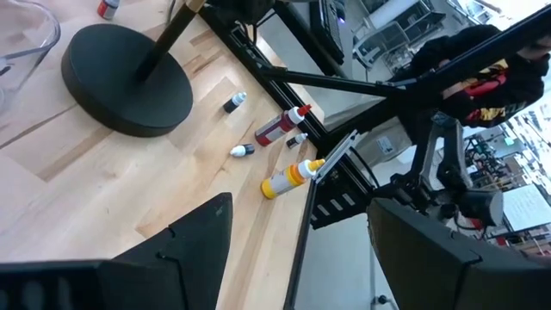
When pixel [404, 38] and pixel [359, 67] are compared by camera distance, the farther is pixel [404, 38].
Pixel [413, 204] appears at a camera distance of 699 millimeters.
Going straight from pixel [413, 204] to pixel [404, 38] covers 4145 millimeters.
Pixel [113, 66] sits 325 millimeters from the camera.
